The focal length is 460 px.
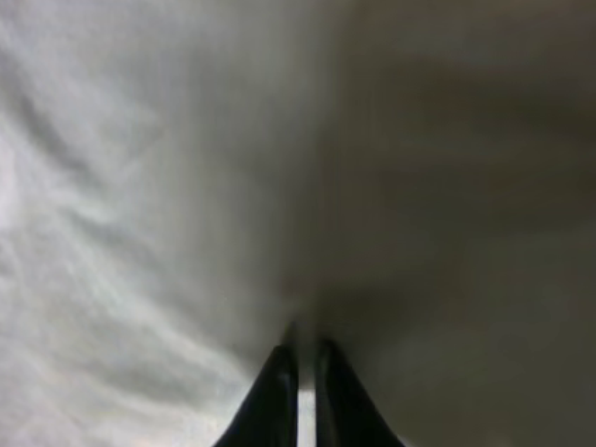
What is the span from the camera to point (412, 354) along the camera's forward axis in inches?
3.57

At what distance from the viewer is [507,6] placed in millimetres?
72

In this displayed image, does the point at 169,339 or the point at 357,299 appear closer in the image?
the point at 357,299

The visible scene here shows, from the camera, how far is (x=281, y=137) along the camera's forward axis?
93 millimetres

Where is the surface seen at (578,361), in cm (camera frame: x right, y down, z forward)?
(4.9, 2.4, 7.9)

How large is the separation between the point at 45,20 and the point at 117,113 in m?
0.03

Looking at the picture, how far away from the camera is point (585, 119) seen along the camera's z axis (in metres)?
0.07

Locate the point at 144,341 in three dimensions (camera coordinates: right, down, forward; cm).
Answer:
(-4.0, 3.1, 12.0)

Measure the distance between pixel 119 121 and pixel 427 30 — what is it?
72 mm

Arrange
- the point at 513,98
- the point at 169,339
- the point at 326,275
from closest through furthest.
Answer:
the point at 513,98, the point at 326,275, the point at 169,339

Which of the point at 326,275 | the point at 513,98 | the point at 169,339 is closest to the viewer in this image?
the point at 513,98

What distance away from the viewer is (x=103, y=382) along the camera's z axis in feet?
0.42

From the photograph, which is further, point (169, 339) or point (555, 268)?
point (169, 339)

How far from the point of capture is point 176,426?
12.2cm

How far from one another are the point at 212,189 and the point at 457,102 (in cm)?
5.4

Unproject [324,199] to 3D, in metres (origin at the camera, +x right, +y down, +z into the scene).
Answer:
(0.005, -0.005, 0.092)

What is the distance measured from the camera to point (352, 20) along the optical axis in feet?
0.27

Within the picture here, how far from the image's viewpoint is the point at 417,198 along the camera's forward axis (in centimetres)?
8.4

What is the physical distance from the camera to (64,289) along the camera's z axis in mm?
128

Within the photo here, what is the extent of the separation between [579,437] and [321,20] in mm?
90

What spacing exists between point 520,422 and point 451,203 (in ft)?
0.14

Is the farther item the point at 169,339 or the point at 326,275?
the point at 169,339

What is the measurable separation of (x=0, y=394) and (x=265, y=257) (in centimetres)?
11.4
